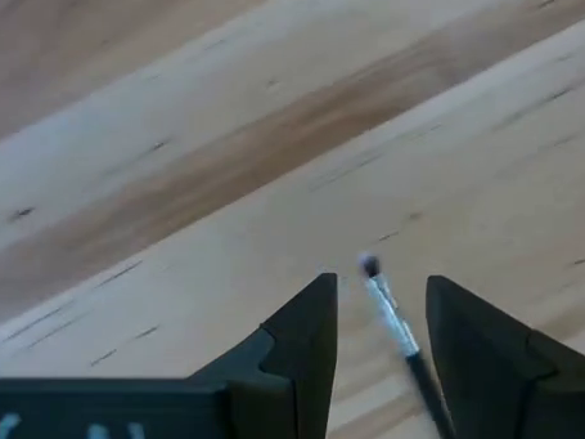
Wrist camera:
Gripper pointing at the brush @ 378,289 with under 3 cm of offset from its axis?
Options: Yes | No
Answer: Yes
